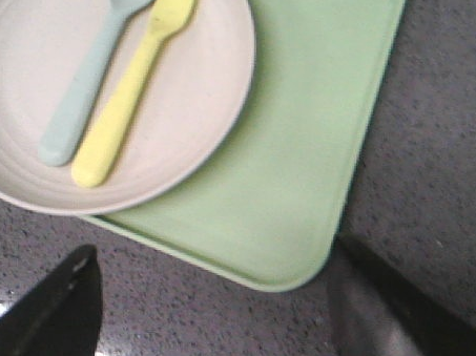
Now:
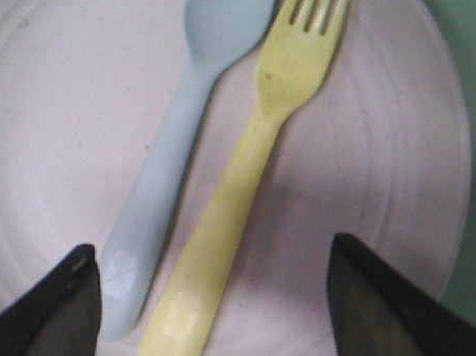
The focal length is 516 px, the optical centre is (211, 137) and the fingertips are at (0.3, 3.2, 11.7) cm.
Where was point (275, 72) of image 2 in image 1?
[160, 17]
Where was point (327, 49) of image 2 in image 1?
[189, 4]
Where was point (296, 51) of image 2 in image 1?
[172, 6]
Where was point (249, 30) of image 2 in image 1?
out of view
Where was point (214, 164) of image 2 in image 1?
[122, 65]
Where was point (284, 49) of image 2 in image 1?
[165, 5]
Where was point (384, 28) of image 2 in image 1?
out of view
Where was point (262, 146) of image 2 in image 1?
[149, 51]
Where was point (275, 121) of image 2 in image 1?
[158, 39]
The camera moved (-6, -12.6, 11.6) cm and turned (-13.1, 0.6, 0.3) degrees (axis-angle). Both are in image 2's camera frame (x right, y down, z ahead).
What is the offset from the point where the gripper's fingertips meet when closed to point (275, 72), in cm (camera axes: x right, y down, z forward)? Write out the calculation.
Match in image 1: (160, 17)
Lens distortion: small
Without the rotation = (160, 17) rotated by (13.1, -0.6, -0.3) degrees = (149, -117)
Disparity in y = -117 - 72 = -189 px
Pixels from centre = -117 - 137 = -254 px
Depth = (focal length × move down - pixels from centre × move ahead) / disparity = (516 × (-12.6) - (-254) × 11.6) / (-189) = (-6501.6 - (-2946.4)) / (-189) = -3555.2 / (-189) = 18.8 cm
Right of the camera = (x - centre x) × depth / focal length = (275 - 211) × 18.8 / 516 = 2.3 cm
Down from the camera = (y - centre y) × depth / focal length = (72 - 137) × 18.8 / 516 = -2.4 cm
From the fingertips = (right, down, depth) - fingertips = (2.3, -2.4, 18.8) - (0.3, 3.2, 11.7) = (2.0, -5.6, 7.1) cm
Between the fingers? no
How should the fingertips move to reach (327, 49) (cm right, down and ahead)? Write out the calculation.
Match in image 1: (189, 4)
Lens distortion: small
Without the rotation = (189, 4) rotated by (13.1, -0.6, -0.3) degrees = (180, -132)
Disparity in y = -132 - 49 = -181 px
Pixels from centre = -132 - 137 = -269 px
Depth = (focal length × move down - pixels from centre × move ahead) / disparity = (516 × (-12.6) - (-269) × 11.6) / (-181) = (-6501.6 - (-3120.4)) / (-181) = -3381.2 / (-181) = 18.7 cm
Right of the camera = (x - centre x) × depth / focal length = (327 - 211) × 18.7 / 516 = 4.2 cm
Down from the camera = (y - centre y) × depth / focal length = (49 - 137) × 18.7 / 516 = -3.2 cm
From the fingertips = (right, down, depth) - fingertips = (4.2, -3.2, 18.7) - (0.3, 3.2, 11.7) = (3.9, -6.4, 7.0) cm
Between the fingers? no
